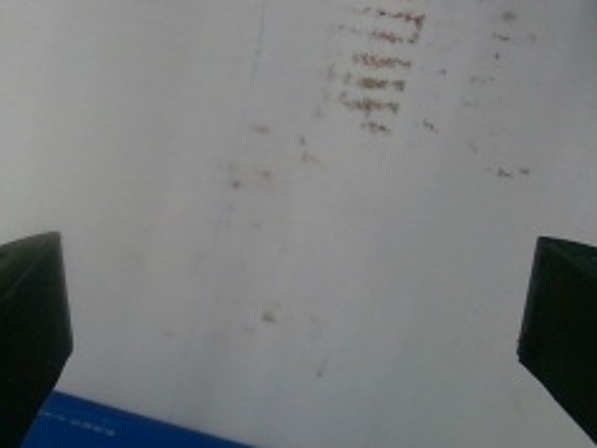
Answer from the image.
Tell me how far into the scene the surface at x=79, y=252 sits, measured from the camera. [centimetres] A rough figure will do.
Answer:
30 centimetres
distance from camera to the surface at x=185, y=305 (centimetres)? A rough figure will do.
Answer:
30 centimetres
What's the range from the camera to the surface at x=449, y=74 (centimetres)? A rough figure will do.
Answer:
28 centimetres
what is distance of the surface at x=336, y=408 to the camera
[centimetres] A rough figure will do.
Answer:
31 centimetres
What's the spatial distance between the surface at x=510, y=343 and the surface at x=336, y=408 (centimetres)? A rough figure will do.
Answer:
10 centimetres
